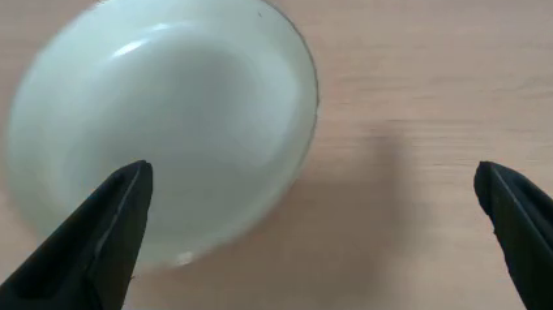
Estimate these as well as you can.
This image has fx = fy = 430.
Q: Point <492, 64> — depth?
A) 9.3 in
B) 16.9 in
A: A
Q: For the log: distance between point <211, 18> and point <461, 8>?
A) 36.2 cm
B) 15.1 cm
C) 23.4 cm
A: B
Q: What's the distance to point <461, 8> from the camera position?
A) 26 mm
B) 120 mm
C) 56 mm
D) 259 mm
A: D
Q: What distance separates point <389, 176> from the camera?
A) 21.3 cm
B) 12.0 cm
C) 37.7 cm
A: A
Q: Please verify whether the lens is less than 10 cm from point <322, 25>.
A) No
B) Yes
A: A
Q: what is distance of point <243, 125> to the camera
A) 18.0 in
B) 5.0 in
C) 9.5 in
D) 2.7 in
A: C
